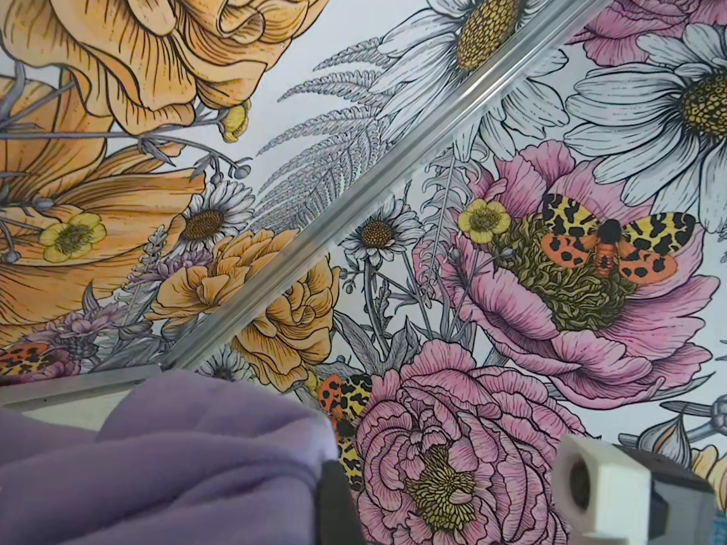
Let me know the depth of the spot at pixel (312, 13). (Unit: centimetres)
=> 35 centimetres
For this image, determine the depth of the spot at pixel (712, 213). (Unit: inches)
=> 21 inches
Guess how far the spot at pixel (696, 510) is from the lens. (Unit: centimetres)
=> 19 centimetres
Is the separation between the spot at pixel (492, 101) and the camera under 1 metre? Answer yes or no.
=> yes
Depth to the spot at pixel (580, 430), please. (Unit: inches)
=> 22 inches
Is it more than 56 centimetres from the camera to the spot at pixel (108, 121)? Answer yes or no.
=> no
